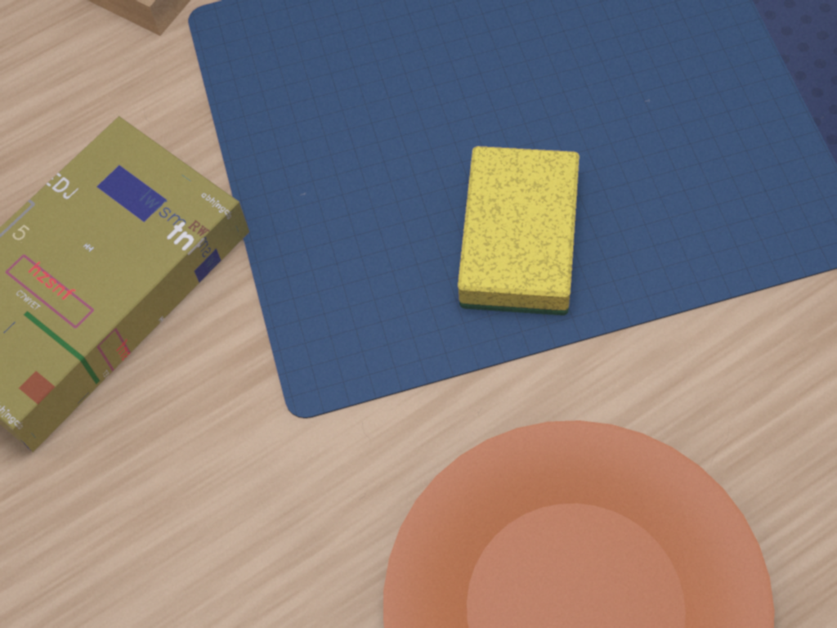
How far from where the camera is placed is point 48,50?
88.3 cm

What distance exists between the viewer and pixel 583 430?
722 millimetres

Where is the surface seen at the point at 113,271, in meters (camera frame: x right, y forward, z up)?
(-0.172, 0.759, 0.024)

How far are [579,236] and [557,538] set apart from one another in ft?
0.607

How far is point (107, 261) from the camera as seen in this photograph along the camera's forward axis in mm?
763

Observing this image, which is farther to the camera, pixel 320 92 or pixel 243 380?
pixel 320 92

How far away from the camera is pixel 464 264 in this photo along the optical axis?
75.9cm

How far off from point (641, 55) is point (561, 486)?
0.965 feet

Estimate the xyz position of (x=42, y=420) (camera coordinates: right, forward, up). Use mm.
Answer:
(-207, 739, -59)

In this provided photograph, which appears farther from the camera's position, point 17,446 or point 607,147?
point 607,147

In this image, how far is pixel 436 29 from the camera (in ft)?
2.848

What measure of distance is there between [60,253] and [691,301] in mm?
361

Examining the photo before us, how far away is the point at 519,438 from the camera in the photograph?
0.722 metres

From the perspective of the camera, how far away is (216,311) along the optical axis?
787mm

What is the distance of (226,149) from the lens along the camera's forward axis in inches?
32.91

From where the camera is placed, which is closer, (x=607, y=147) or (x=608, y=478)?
(x=608, y=478)

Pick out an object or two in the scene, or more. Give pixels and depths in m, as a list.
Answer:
- sponge (519,231): 0.766 m

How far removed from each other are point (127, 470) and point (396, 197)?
8.88 inches
